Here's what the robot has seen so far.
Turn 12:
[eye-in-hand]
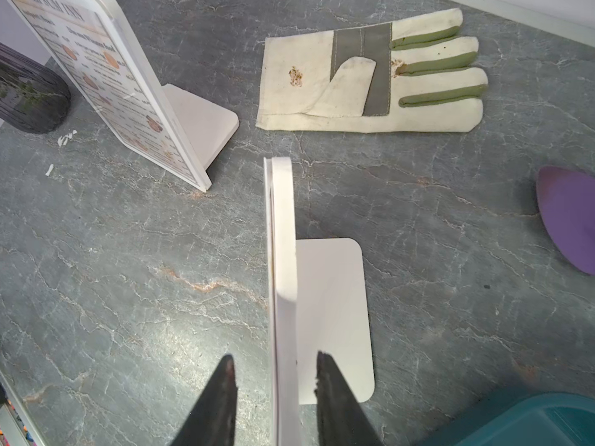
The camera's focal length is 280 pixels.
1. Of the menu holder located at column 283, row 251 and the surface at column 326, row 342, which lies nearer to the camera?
The menu holder located at column 283, row 251.
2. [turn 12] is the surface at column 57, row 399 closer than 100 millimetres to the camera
No.
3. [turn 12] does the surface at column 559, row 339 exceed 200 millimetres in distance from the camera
Yes.
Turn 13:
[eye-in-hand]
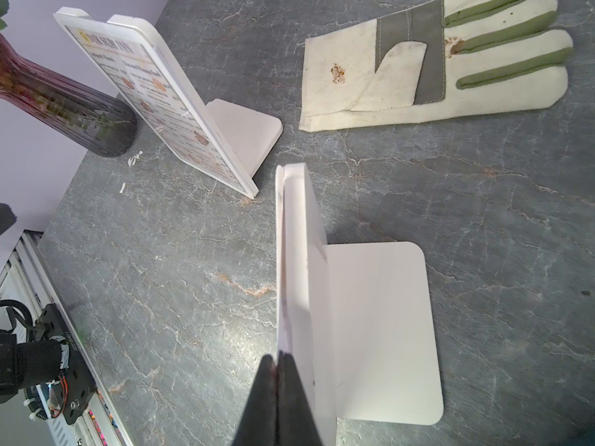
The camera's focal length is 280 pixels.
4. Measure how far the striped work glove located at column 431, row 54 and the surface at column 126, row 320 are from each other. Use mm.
522 millimetres.
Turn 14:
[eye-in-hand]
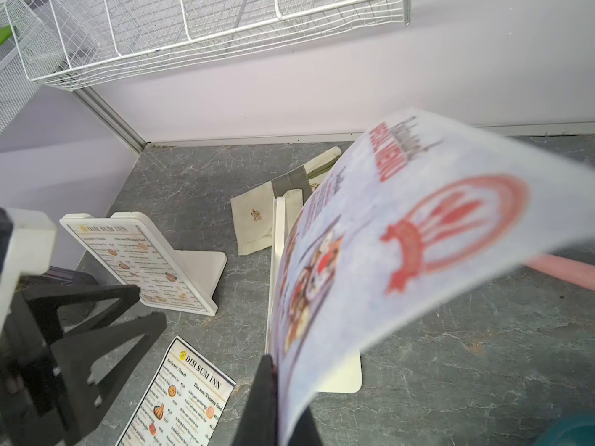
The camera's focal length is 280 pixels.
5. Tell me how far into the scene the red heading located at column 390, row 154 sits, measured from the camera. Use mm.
93 millimetres.
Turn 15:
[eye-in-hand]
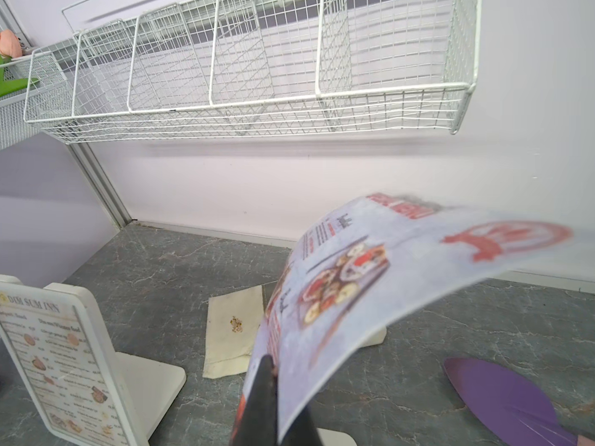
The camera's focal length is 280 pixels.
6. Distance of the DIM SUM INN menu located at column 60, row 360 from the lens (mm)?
276 millimetres.
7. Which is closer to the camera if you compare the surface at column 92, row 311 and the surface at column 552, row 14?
The surface at column 92, row 311.
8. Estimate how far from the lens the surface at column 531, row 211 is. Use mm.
391 millimetres.
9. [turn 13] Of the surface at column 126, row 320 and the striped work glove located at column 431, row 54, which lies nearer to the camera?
The striped work glove located at column 431, row 54.
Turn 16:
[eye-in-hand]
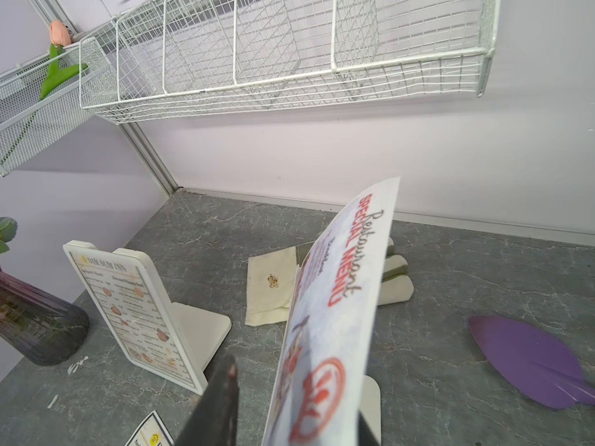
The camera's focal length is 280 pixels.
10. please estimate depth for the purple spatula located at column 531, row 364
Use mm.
320 millimetres.
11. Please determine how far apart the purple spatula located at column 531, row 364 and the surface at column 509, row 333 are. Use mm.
31 millimetres.
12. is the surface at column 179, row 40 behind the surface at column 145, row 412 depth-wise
Yes.
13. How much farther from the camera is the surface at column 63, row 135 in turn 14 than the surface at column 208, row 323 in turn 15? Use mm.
185 millimetres.
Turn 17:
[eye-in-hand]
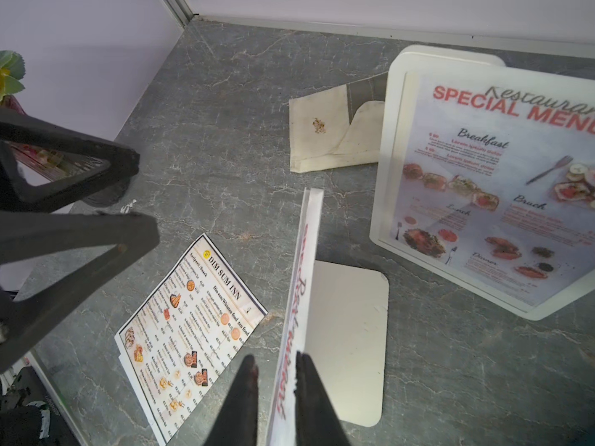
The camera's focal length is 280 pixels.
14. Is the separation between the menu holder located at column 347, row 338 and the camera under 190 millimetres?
No.
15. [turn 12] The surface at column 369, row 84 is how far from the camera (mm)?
335 millimetres.
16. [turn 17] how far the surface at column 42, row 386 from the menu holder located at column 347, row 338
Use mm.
499 millimetres.
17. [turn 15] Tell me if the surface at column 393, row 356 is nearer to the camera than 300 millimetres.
No.
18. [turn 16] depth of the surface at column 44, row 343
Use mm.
458 millimetres.
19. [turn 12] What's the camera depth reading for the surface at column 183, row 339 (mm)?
326 millimetres.
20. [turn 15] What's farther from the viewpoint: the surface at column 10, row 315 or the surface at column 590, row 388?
The surface at column 590, row 388.
